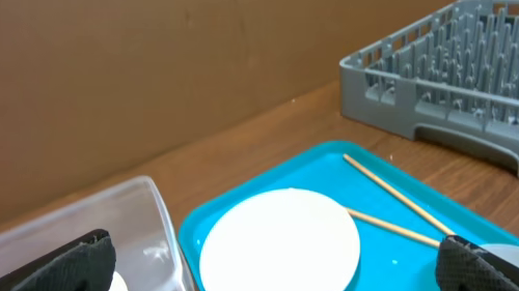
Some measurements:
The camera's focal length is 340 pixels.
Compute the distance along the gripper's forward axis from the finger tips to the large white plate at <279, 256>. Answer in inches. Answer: 8.7 in
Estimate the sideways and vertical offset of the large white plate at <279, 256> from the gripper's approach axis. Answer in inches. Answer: 0.1 in to the right, 9.4 in down
